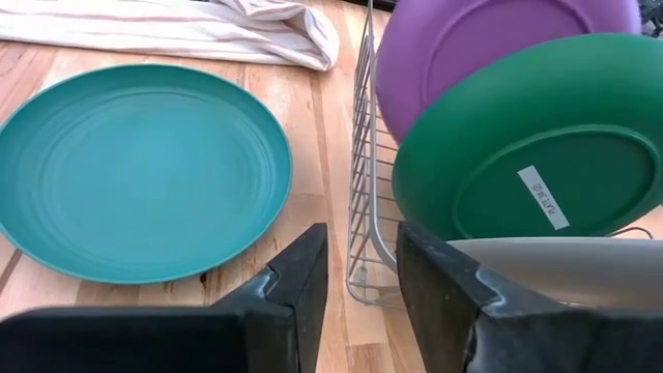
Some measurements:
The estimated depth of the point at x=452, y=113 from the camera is 23.9 centimeters.
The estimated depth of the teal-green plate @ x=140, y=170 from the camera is 33.4 centimeters.
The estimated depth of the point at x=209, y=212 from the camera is 33.1 centimeters.
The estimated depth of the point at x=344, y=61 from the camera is 56.7 centimeters.
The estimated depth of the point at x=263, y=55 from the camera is 50.4 centimeters.
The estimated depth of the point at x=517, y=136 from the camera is 22.2 centimeters.
